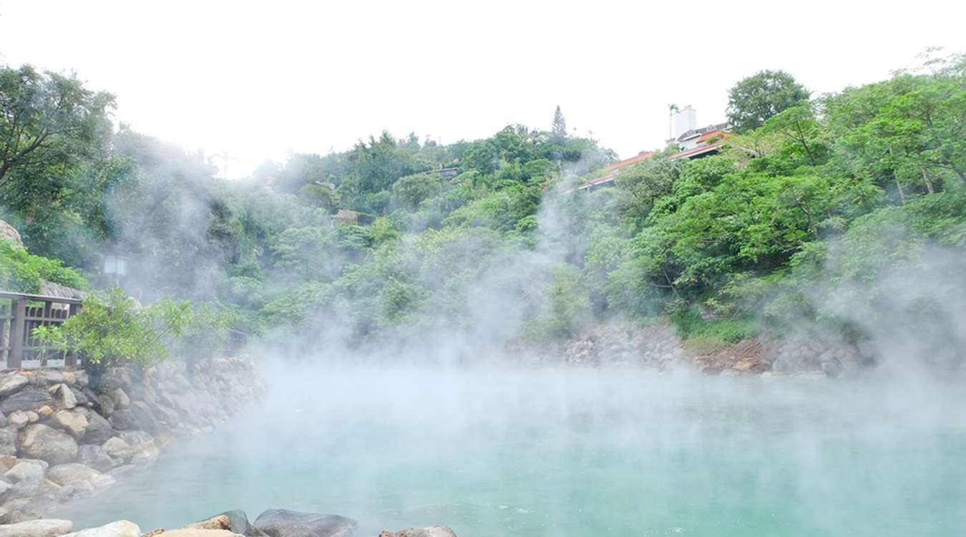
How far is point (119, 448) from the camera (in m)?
6.648
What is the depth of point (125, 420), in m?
7.203
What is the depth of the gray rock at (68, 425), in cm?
625.4
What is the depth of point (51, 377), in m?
6.418
